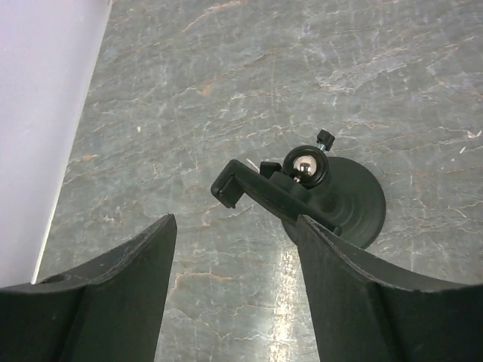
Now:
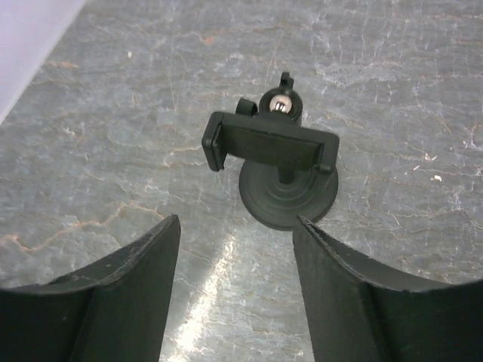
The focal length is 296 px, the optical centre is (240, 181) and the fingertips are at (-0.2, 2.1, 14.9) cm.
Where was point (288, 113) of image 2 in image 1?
[315, 172]
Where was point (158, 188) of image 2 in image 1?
[206, 249]
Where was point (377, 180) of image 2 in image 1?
[424, 176]
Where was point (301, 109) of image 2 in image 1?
[326, 161]
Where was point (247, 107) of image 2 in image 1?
[270, 165]
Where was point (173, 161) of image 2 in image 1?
[211, 219]
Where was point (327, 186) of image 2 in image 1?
[373, 199]
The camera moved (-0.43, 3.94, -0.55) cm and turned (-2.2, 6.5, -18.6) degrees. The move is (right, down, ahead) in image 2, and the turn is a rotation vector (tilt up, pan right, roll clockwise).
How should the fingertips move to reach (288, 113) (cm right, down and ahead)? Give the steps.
Match in image 1: (315, 172)
Lens distortion: small
With the camera's turn undone = (315, 172) rotated by (2.2, -6.5, 18.6) degrees = (281, 180)
Parallax in y = 180 − 113 = 67 px
Pixels from centre = 180 − 181 = -1 px
Depth = (focal length × move down − pixels from centre × move ahead) / parallax = (296 × 3.94 − (-1) × (-0.55)) / 67 = (1166.24 − 0.55) / 67 = 1165.69 / 67 = 17.4 cm
Right of the camera = (x − centre x) × depth / focal length = (288 − 240) × 17.4 / 296 = 2.8 cm
Down from the camera = (y − centre y) × depth / focal length = (113 − 181) × 17.4 / 296 = -4.0 cm
Offset = (right, down, depth) − fingertips = (2.8, -4.0, 17.4) − (-0.2, 2.1, 14.9) = (3.0, -6.1, 2.5) cm
Would the fingertips close on that exact spot? no
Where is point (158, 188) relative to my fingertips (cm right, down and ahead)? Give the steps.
Match in image 1: (206, 249)
Lens distortion: small
With the camera's turn undone = (206, 249) rotated by (2.2, -6.5, 18.6) degrees = (154, 219)
Parallax in y = 219 − 188 = 31 px
Pixels from centre = 219 − 181 = 38 px
Depth = (focal length × move down − pixels from centre × move ahead) / parallax = (296 × 3.94 − 38 × (-0.55)) / 31 = (1166.24 − (-20.9)) / 31 = 1187.14 / 31 = 38.3 cm
Right of the camera = (x − centre x) × depth / focal length = (158 − 240) × 38.3 / 296 = -10.6 cm
Down from the camera = (y − centre y) × depth / focal length = (188 − 181) × 38.3 / 296 = 0.9 cm
Offset = (right, down, depth) − fingertips = (-10.6, 0.9, 38.3) − (-0.2, 2.1, 14.9) = (-10.4, -1.2, 23.4) cm
Would the fingertips close on that exact spot? no
